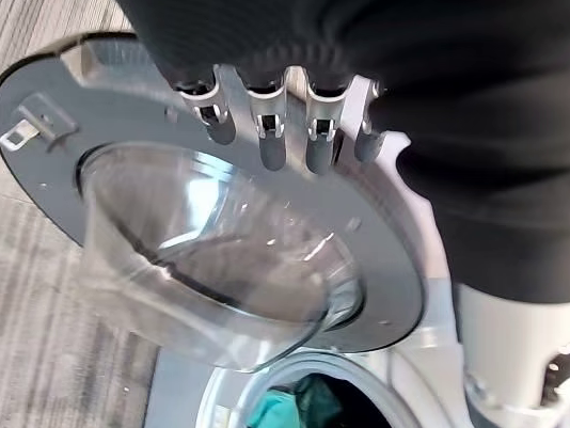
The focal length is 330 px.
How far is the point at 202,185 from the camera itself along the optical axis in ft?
0.775

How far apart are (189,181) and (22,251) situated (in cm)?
47.6

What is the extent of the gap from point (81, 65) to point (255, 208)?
0.132 m

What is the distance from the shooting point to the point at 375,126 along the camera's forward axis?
0.075 metres

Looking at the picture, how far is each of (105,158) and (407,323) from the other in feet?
0.977

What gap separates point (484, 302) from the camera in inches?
2.80

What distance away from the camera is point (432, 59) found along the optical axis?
2.01 inches

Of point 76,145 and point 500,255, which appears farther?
point 76,145

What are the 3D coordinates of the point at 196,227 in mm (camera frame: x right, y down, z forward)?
(-71, 12, 271)

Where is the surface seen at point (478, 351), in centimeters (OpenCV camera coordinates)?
(4.9, 3.5, 7.9)

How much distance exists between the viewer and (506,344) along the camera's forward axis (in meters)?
0.072

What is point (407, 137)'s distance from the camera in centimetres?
6.7

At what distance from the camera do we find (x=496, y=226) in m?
0.059

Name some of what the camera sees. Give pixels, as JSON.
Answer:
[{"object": "latch", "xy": [17, 135]}]

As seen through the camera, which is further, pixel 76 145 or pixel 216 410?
pixel 216 410

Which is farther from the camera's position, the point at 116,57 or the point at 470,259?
the point at 116,57

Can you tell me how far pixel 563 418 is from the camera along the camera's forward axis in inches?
12.14

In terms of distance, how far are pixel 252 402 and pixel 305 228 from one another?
43.0 cm
